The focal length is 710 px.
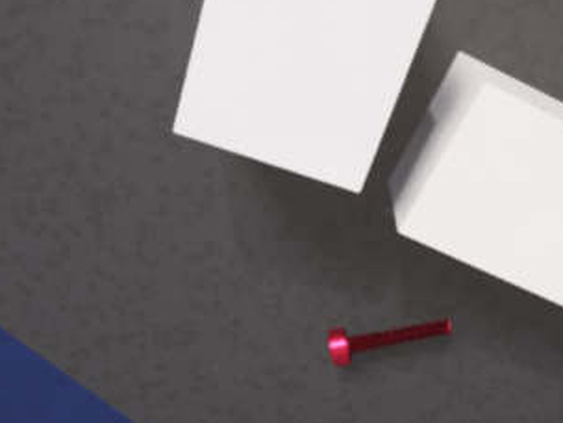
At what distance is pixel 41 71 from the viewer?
156 millimetres

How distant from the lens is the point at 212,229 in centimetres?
16.7

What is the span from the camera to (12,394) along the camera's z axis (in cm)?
135.5

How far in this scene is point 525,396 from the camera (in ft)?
0.590

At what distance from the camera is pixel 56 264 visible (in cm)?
17.3

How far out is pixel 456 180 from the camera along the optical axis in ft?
0.426

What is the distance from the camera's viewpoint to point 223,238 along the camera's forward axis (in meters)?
0.168

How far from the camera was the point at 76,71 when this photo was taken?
0.509 feet
